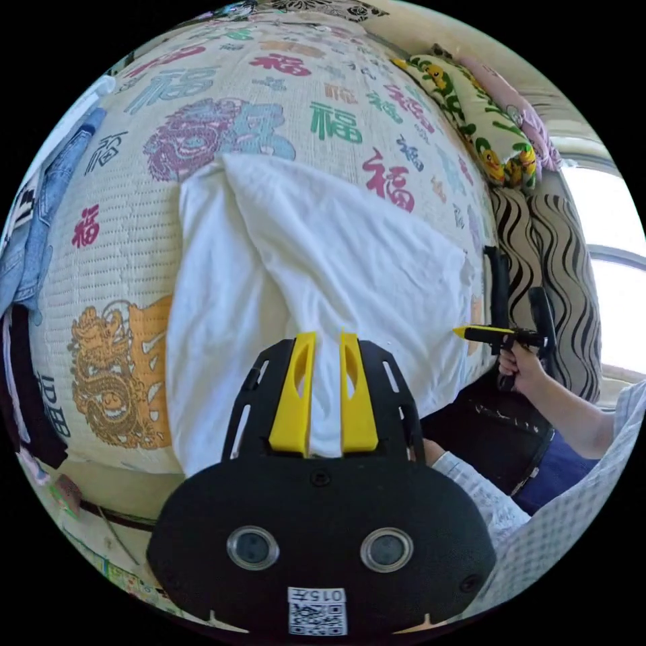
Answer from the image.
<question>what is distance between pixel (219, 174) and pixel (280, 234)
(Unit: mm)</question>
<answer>Estimated: 93 mm.</answer>
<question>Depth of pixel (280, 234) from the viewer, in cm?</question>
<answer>It's roughly 14.9 cm from the lens.</answer>
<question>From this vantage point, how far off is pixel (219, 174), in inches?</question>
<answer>It's 5.0 in away.</answer>
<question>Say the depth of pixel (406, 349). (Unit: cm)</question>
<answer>25.5 cm or so.</answer>
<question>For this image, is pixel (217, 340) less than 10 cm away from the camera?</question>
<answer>No</answer>
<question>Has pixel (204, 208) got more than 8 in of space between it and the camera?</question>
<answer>No</answer>
